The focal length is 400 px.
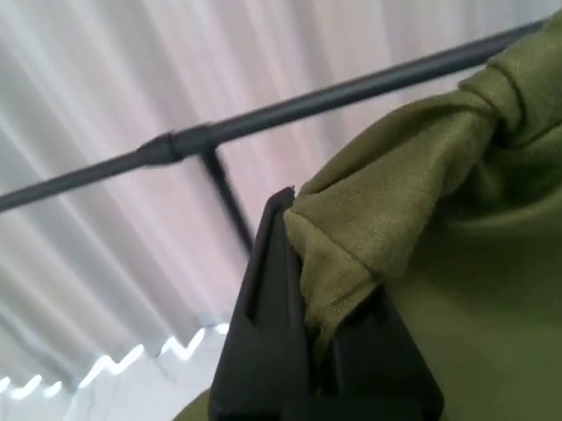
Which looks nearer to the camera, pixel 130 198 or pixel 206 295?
pixel 130 198

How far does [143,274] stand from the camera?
142.0 cm

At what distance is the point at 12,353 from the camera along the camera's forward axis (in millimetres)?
1600

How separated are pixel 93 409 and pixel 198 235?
2.895 ft

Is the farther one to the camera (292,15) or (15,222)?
(15,222)

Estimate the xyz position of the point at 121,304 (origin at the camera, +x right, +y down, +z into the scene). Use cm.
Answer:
(-60.1, 35.5, 147.3)

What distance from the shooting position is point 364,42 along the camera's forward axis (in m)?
0.974

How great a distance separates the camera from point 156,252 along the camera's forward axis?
4.531 ft

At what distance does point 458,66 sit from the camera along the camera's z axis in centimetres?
35.6

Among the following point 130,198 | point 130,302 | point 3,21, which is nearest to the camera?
point 3,21

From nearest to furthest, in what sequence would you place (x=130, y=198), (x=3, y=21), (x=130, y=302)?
1. (x=3, y=21)
2. (x=130, y=198)
3. (x=130, y=302)

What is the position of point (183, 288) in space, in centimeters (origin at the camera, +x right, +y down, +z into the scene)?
(-37.1, 29.6, 149.0)

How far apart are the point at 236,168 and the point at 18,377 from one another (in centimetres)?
145.3

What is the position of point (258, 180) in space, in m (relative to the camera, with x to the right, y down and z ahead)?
(-0.069, -0.091, 1.229)

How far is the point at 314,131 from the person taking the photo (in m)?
1.116

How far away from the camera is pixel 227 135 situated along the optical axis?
1.415 ft

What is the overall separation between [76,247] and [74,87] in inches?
21.74

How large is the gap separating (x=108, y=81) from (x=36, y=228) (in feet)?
1.902

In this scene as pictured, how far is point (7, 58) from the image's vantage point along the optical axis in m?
0.990

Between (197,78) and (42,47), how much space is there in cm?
39.2

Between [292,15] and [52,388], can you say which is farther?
[52,388]

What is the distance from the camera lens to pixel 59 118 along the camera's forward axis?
1092 millimetres

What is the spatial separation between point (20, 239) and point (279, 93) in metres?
0.987
